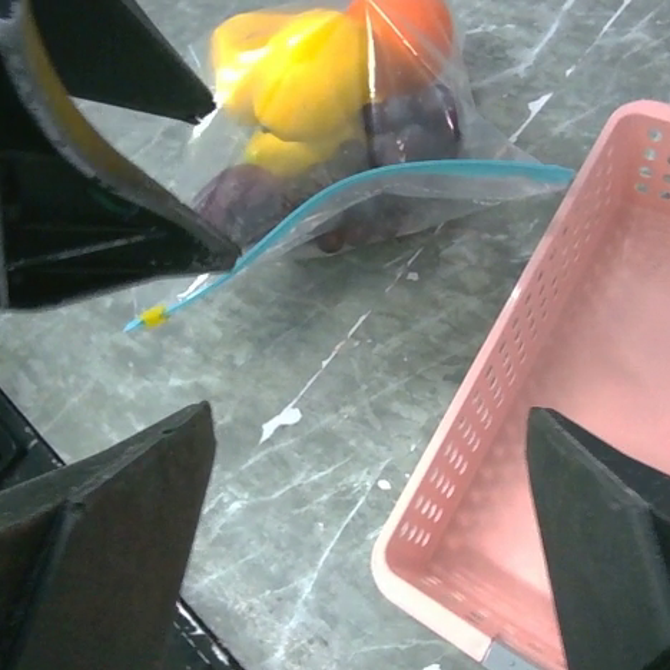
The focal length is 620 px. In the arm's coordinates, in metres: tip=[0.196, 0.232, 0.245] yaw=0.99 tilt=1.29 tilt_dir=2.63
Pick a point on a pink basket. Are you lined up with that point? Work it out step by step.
Pink basket: pixel (521, 358)
Going straight down, the gripper lands at: (487, 529)
Error right in the picture ≈ 0.029 m
Error up in the picture ≈ 0.091 m
Picture right, in the arm's axes = (cos(yaw), sin(yaw)) = (cos(0.99), sin(0.99)) = (0.549, 0.836)
Picture up, in the arm's axes = (-sin(yaw), cos(yaw)) = (-0.836, 0.549)
Move = error right × picture right + error up × picture up = 0.029 × (0.549, 0.836) + 0.091 × (-0.836, 0.549) = (-0.060, 0.074) m
Goal = tip + move = (0.196, 0.232) + (-0.060, 0.074) = (0.136, 0.306) m
Distance to move = √((-0.060)² + 0.074²) = 0.095 m
Lined up (within 0.02 m)? 0.095 ≥ 0.02, so no
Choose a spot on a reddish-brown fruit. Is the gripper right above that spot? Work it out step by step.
Reddish-brown fruit: pixel (241, 192)
Going straight down, the gripper lands at: (487, 529)
Error right in the picture ≈ -0.125 m
Error up in the picture ≈ 0.189 m
Picture right, in the arm's axes = (cos(yaw), sin(yaw)) = (cos(0.99), sin(0.99)) = (0.549, 0.836)
Picture up, in the arm's axes = (-sin(yaw), cos(yaw)) = (-0.836, 0.549)
Move = error right × picture right + error up × picture up = -0.125 × (0.549, 0.836) + 0.189 × (-0.836, 0.549) = (-0.227, -0.001) m
Goal = tip + move = (0.196, 0.232) + (-0.227, -0.001) = (-0.031, 0.231) m
Distance to move = √((-0.227)² + (-0.001)²) = 0.227 m
Lined up (within 0.02 m)? 0.227 ≥ 0.02, so no
